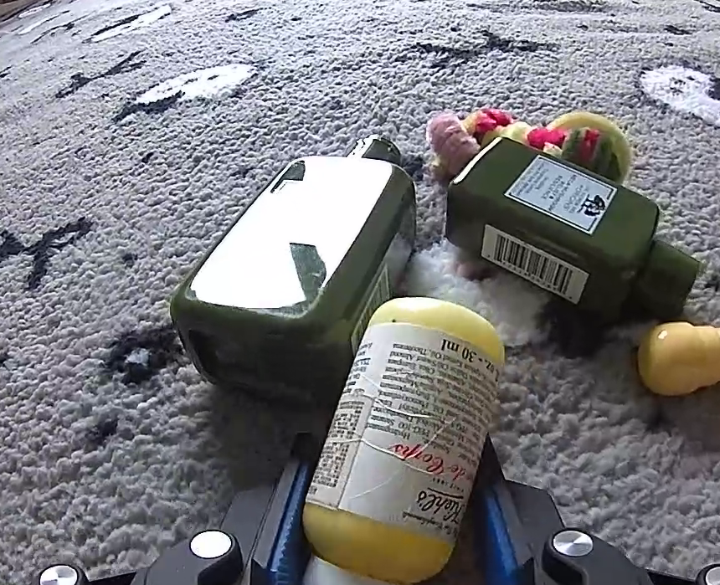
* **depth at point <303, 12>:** 0.372 m
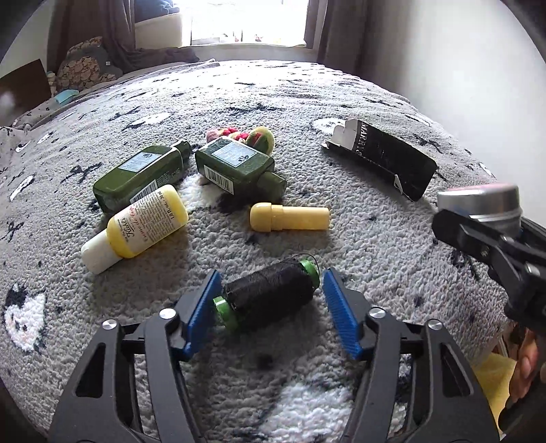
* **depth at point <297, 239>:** 0.144 m
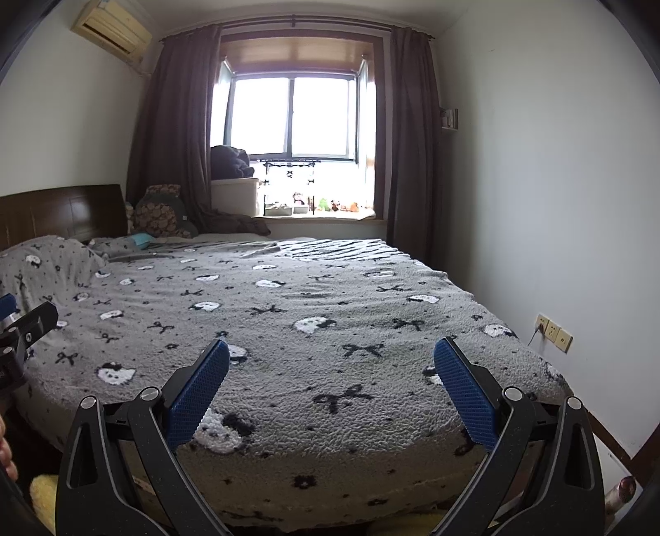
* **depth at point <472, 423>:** 0.070 m
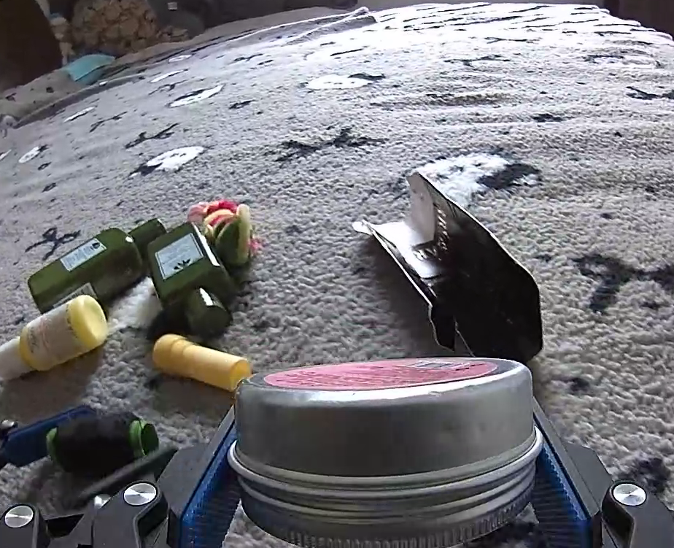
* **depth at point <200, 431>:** 0.183 m
